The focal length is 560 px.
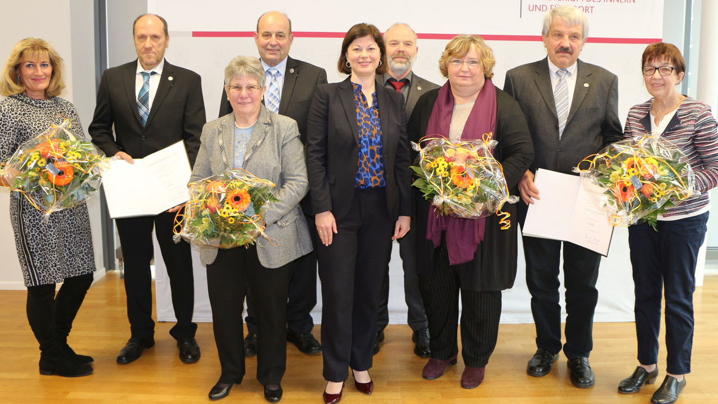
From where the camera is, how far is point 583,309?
3244 mm

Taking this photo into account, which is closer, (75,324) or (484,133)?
(484,133)

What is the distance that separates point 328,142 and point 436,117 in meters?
0.62

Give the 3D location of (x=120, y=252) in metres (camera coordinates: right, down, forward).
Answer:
(-2.25, 0.48, 5.30)

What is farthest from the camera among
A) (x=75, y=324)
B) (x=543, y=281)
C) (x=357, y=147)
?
(x=75, y=324)

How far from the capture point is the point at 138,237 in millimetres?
3518

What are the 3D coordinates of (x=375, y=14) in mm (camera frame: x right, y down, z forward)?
(124, -1411, 4227)

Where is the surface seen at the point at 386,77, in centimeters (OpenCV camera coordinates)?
(18, -82, 371)

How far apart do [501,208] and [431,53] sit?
1.73m

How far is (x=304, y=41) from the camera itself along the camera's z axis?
423 centimetres

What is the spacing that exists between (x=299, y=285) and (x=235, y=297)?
0.83 meters

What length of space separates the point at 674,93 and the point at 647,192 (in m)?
0.65

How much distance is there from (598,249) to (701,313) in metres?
2.19

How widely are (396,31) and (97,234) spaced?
3.57 meters

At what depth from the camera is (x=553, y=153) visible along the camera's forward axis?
10.2 feet

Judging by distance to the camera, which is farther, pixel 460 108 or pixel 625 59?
pixel 625 59

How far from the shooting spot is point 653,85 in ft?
9.41

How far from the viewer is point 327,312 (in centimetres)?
295

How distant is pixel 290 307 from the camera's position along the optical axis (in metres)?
3.77

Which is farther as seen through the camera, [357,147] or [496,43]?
[496,43]

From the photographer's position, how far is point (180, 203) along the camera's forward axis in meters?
3.23

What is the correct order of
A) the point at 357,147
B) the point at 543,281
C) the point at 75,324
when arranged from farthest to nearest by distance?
1. the point at 75,324
2. the point at 543,281
3. the point at 357,147

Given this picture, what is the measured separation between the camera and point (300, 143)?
2926 millimetres
